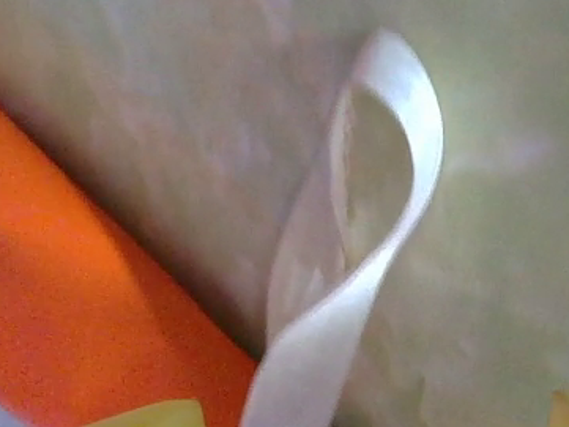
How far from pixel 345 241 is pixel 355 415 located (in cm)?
7.4

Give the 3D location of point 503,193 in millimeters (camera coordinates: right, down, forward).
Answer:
(53, -5, 142)

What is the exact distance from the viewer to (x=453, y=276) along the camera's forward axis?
16.4cm

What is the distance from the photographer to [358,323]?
17.7 cm

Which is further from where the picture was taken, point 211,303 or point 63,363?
point 211,303

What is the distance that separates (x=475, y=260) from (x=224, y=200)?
90mm

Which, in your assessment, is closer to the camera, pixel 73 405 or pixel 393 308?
pixel 393 308

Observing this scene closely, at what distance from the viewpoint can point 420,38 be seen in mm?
138

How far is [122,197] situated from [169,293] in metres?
0.047

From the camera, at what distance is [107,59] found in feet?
0.709

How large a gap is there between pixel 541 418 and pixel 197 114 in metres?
0.138

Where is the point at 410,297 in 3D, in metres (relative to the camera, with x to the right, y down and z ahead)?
(0.037, 0.024, 0.177)

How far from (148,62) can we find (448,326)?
0.126 meters

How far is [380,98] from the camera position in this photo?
0.145 meters

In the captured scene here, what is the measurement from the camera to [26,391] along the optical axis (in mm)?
221

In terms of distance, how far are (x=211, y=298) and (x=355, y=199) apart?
0.093m

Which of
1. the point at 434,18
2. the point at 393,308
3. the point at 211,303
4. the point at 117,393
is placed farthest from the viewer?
the point at 211,303

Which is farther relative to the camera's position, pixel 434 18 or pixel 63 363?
pixel 63 363

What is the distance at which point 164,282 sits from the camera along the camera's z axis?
233 millimetres

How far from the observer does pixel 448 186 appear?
15.2 cm

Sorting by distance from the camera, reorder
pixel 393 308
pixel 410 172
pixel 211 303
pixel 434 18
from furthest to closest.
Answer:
pixel 211 303 > pixel 393 308 > pixel 410 172 > pixel 434 18

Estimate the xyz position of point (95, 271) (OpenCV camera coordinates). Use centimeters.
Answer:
(-6.5, 2.0, 22.4)

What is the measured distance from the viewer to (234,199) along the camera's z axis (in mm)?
208
